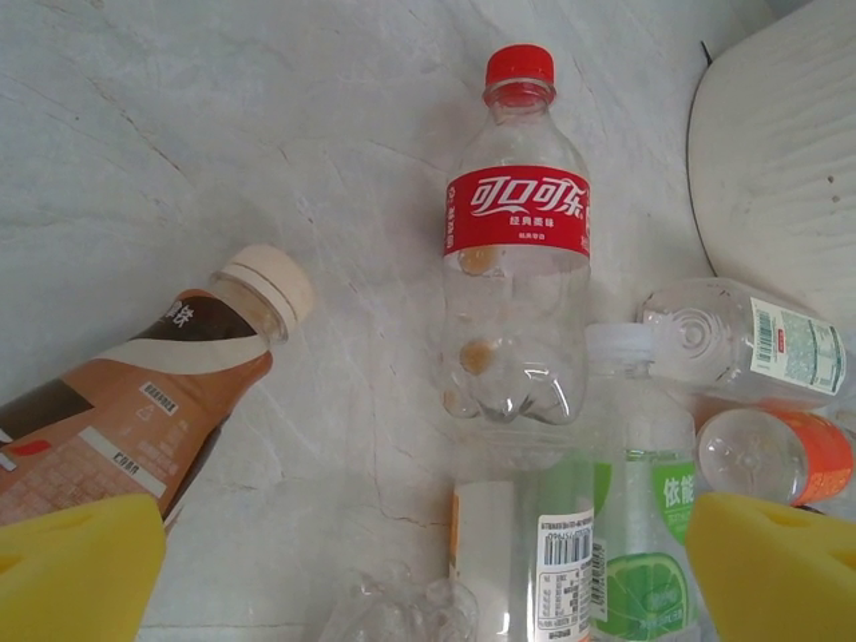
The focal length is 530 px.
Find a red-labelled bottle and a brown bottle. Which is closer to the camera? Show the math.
Red-labelled bottle: at (516, 268), depth ≈ 20.0 cm
Brown bottle: at (121, 401), depth ≈ 13.4 cm
Compare the depths: 13.4 < 20.0
Answer: brown bottle
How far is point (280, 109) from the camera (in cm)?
20.9
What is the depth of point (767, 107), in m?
0.305
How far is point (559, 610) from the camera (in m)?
0.192
